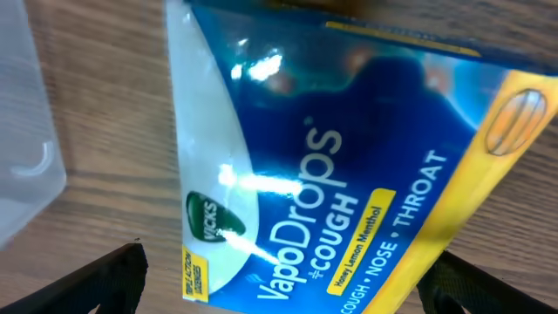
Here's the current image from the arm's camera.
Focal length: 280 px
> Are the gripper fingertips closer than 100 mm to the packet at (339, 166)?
Yep.
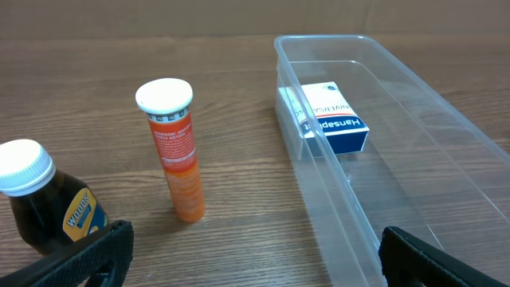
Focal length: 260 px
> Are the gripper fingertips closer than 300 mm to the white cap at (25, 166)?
Yep.
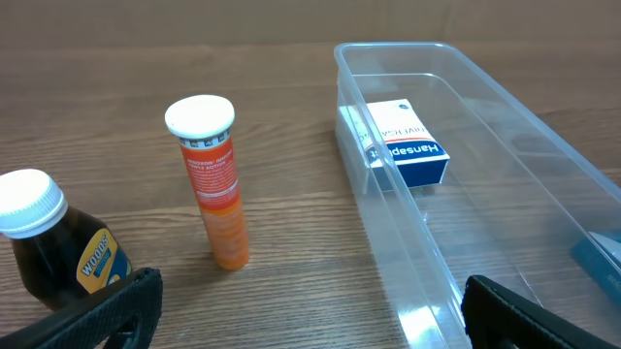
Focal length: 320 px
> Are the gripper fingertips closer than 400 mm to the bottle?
Yep.
